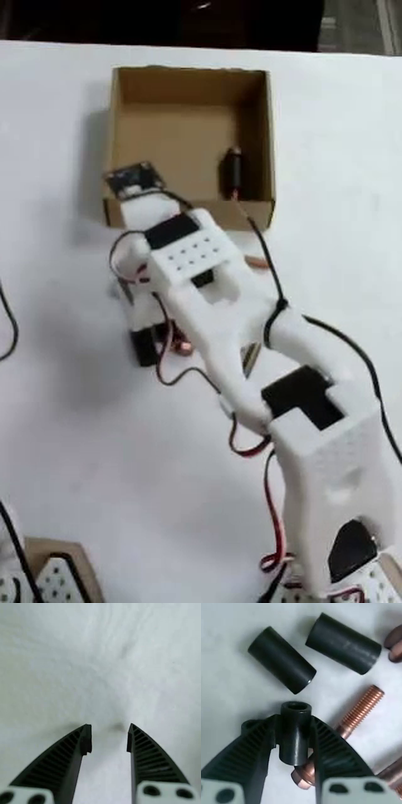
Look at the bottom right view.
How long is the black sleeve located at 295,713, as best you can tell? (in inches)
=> roughly 1.4in
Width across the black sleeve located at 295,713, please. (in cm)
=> roughly 1.6cm
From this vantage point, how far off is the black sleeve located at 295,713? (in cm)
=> roughly 10.9cm
